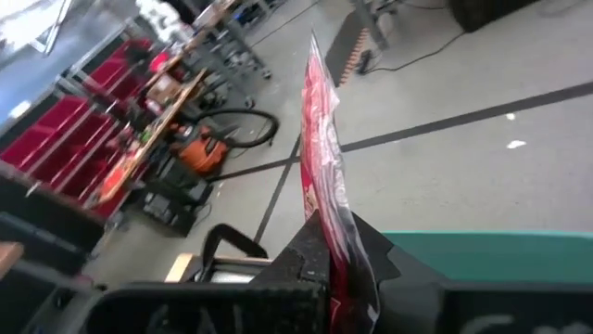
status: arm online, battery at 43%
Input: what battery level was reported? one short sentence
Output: the battery is at 43%.
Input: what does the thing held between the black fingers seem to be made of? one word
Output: plastic
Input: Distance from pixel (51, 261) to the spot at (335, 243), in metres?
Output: 4.54 meters.
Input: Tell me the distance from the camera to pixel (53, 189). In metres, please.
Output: 3.38 meters.
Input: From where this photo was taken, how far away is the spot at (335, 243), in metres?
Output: 0.08 meters.
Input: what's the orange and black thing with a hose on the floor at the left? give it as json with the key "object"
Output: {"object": "vacuum cleaner"}
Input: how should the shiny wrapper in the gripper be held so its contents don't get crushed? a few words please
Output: grip it lightly, don't squeeze
